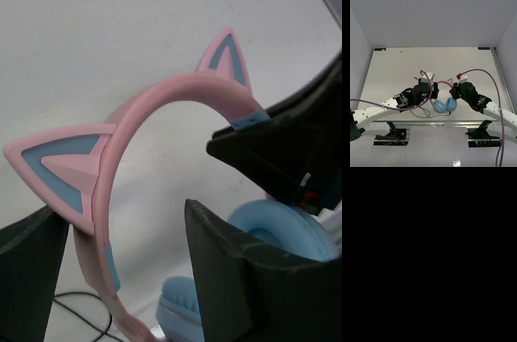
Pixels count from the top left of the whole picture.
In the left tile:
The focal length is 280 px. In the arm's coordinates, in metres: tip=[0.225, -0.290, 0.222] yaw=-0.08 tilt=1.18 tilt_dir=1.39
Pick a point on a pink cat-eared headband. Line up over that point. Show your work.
Pink cat-eared headband: at (149, 107)
Where the gripper would land: (94, 232)
Offset right in the image ≈ 0.005 m
Offset up in the image ≈ 0.046 m
Image right, in the arm's axes = (cos(yaw), sin(yaw)) = (cos(-0.08), sin(-0.08)) = (0.997, -0.080)
Image up, in the arm's axes = (-sin(yaw), cos(yaw)) = (0.080, 0.997)
Move = offset right · image right + offset up · image up = 0.005 · (0.997, -0.080) + 0.046 · (0.080, 0.997) = (0.009, 0.045) m
Goal = tip + move = (0.225, -0.290) + (0.009, 0.045) = (0.234, -0.245) m
Distance to move = √(0.009² + 0.045²) = 0.046 m
Already lined up (within 0.02 m)? 0.046 ≥ 0.02, so no
